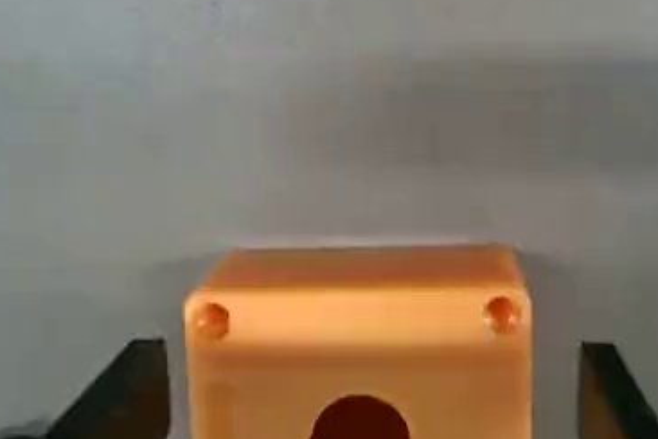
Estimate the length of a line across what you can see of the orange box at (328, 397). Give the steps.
Physical size ≈ 7.6 cm
Opposite edges: (191, 397), (529, 397)
Size in the image = 529 - 191 = 338 px
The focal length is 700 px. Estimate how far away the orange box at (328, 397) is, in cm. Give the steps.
Depth = focal length · physical size / size in the image = 700 · 7.6 / 338 = 15.7 cm
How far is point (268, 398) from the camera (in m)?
0.16
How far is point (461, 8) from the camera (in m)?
0.18
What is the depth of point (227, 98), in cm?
18.0
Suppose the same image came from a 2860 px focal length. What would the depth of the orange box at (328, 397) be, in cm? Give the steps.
Depth = focal length · physical size / size in the image = 2860 · 7.6 / 338 = 64.3 cm
